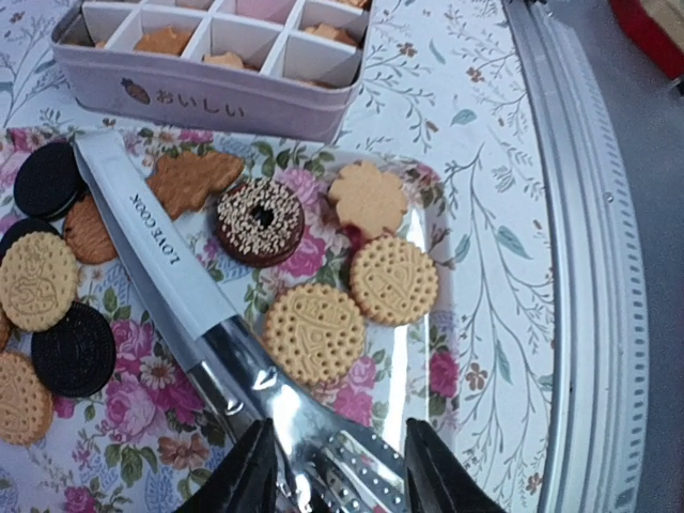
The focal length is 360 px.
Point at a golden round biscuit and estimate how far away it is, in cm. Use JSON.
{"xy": [314, 337], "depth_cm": 16.6}
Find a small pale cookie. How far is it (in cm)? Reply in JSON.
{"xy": [392, 278], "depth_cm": 18.3}
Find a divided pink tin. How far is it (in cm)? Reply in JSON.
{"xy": [271, 98], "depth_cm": 16.3}
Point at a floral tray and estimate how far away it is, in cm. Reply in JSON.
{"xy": [136, 446], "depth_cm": 13.9}
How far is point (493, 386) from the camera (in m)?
0.196
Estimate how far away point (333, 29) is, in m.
0.198
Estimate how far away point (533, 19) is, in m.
0.338
